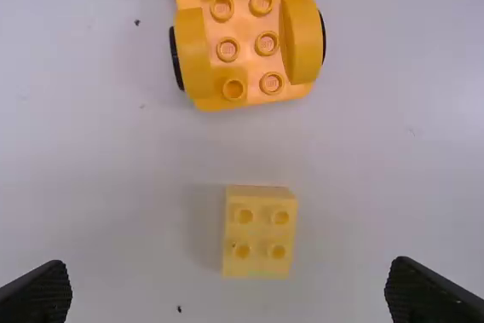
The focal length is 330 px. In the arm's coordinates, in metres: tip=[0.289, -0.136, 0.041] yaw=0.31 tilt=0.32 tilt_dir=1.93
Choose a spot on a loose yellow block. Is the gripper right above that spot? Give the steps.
Loose yellow block: at (259, 232)
Where the gripper would land: (231, 220)
Gap right in the picture ≈ 0.013 m
Gap up in the picture ≈ -0.006 m
Picture right, in the arm's axes = (cos(yaw), sin(yaw)) = (cos(0.31), sin(0.31)) = (0.952, 0.305)
Picture up, in the arm's axes = (-sin(yaw), cos(yaw)) = (-0.305, 0.952)
Move = gap right × picture right + gap up × picture up = 0.013 × (0.952, 0.305) + (-0.006) × (-0.305, 0.952) = (0.014, -0.002) m
Target = tip + move = (0.289, -0.136) + (0.014, -0.002) = (0.303, -0.138) m
Distance to move = √(0.014² + (-0.002)²) = 0.014 m
Lined up (within 0.02 m)? 0.014 < 0.02, so yes
